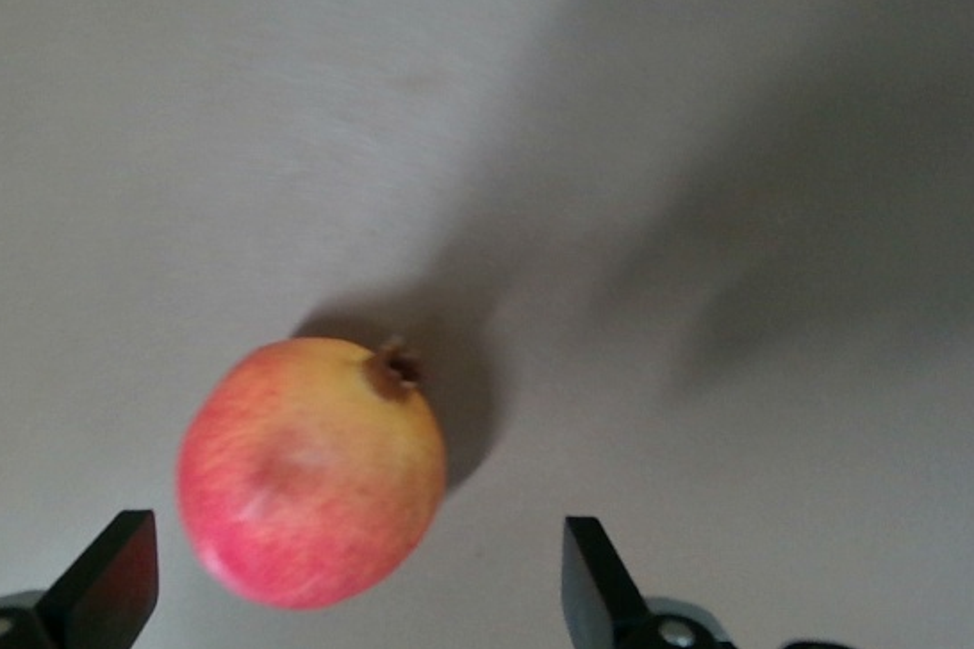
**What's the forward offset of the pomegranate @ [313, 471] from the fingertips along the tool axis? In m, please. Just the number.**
0.01

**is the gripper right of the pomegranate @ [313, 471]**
Yes.

